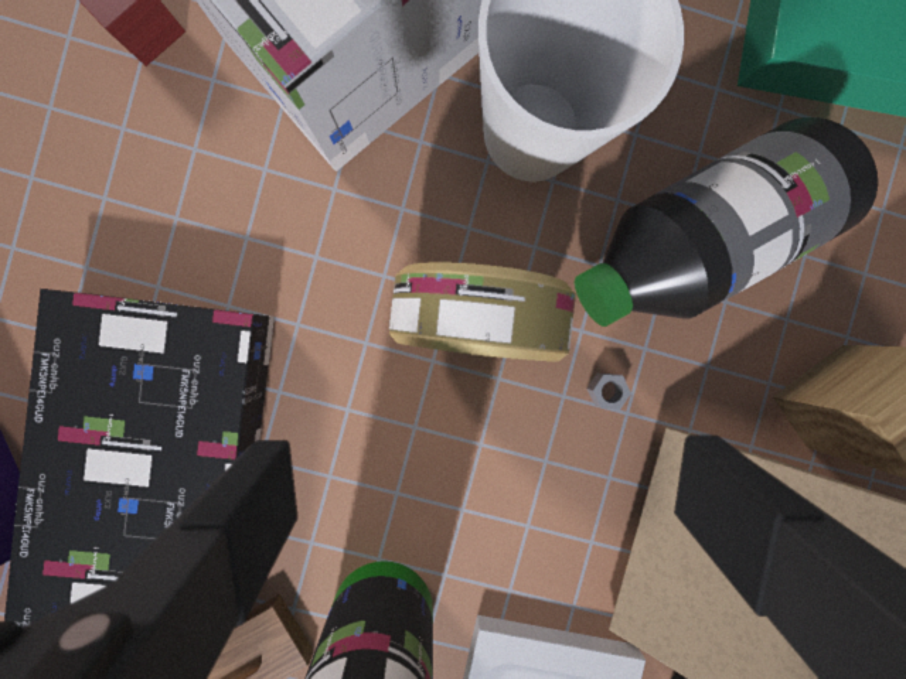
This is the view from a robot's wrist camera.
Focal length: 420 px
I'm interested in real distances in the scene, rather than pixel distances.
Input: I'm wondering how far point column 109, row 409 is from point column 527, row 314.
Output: 209 mm
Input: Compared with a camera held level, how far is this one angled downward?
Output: 87 deg
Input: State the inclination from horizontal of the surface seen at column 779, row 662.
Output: 38 deg
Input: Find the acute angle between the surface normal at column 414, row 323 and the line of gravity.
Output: 45 deg
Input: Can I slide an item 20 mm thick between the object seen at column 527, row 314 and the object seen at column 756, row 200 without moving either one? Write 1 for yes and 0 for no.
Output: 0
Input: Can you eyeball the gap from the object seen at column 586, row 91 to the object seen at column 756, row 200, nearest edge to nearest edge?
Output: 34 mm
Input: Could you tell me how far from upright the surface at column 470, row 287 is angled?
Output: 76 deg
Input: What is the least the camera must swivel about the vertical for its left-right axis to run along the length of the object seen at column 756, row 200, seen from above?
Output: 29 deg
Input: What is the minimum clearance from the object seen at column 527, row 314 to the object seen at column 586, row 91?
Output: 53 mm
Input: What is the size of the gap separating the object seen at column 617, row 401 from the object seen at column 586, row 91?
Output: 114 mm
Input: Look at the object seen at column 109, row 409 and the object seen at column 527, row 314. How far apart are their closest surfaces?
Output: 71 mm
